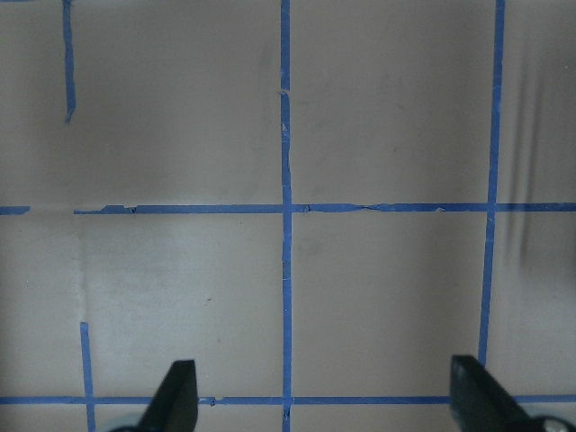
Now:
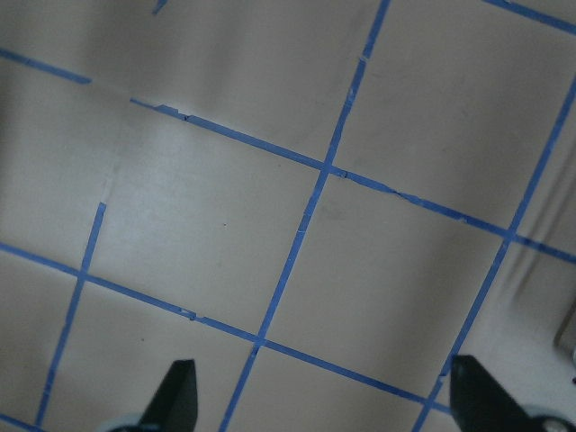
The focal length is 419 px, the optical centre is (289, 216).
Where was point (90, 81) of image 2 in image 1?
[28, 208]
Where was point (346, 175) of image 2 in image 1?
[309, 209]
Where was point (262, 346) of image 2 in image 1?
[292, 405]
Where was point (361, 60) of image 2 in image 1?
[282, 94]
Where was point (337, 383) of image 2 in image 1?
[379, 415]
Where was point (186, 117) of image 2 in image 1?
[134, 209]
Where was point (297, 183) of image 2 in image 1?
[265, 233]
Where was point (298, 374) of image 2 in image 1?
[338, 420]
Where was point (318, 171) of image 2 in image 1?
[280, 214]
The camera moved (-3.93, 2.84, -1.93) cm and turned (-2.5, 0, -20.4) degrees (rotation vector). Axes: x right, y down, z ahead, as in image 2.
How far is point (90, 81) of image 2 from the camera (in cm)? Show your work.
Same point in image 1: (28, 208)
Lens distortion: small
Without the rotation = (28, 208) rotated by (2.5, 0, 20.4) degrees = (49, 99)
Disparity in x = 49 - 90 = -41 px
Pixels from centre = 49 - 289 = -240 px
Depth = (focal length × move right - pixels from centre × move ahead) / disparity = (419 × (-3.93) - (-240) × (-1.93)) / (-41) = (-1646.67 - 463.2) / (-41) = -2109.87 / (-41) = 51.5 cm
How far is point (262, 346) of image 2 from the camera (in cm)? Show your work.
Same point in image 1: (292, 405)
Lens distortion: small
Without the rotation = (292, 405) rotated by (2.5, 0, 20.4) degrees = (230, 373)
Disparity in x = 230 - 262 = -32 px
Pixels from centre = 230 - 289 = -59 px
Depth = (focal length × move right - pixels from centre × move ahead) / disparity = (419 × (-3.93) - (-59) × (-1.93)) / (-32) = (-1646.67 - 113.87) / (-32) = -1760.54 / (-32) = 55.0 cm
